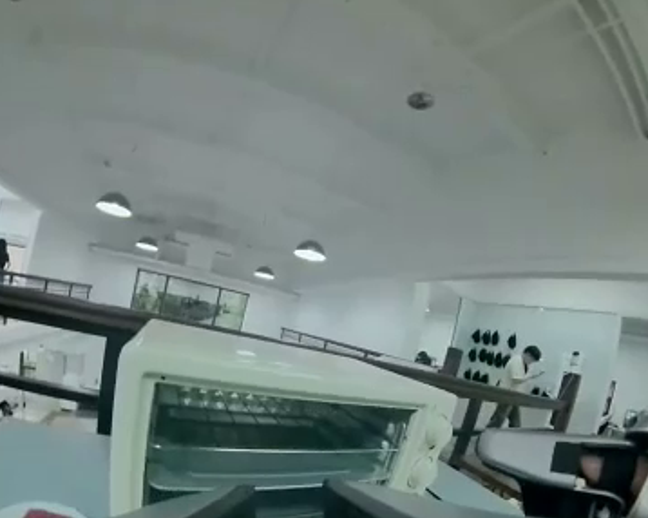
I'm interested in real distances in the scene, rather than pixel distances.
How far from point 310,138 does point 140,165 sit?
8.377ft

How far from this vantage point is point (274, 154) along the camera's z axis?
151.31 inches

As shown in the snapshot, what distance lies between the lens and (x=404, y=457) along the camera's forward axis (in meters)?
0.291

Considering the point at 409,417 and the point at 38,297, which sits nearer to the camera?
the point at 409,417

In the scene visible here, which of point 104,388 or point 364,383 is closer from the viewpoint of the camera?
point 364,383

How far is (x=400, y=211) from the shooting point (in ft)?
14.648

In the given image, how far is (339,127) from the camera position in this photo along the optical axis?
3380mm

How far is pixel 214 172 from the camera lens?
4.126 metres

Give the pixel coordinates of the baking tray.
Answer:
[241,462]

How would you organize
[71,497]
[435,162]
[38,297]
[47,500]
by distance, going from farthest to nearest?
[435,162] > [38,297] > [71,497] > [47,500]

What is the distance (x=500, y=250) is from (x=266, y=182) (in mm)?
3277

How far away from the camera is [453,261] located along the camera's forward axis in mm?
3410

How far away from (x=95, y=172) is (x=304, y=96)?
10.921 ft

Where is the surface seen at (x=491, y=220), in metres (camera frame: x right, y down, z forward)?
(1.924, -0.535, 3.123)

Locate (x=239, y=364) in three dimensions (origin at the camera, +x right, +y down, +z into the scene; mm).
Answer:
(-67, 83, 200)

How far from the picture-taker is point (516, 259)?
106.82 inches

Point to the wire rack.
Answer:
(254, 404)

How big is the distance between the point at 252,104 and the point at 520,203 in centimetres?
310.3

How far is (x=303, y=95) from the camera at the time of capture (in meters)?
3.003
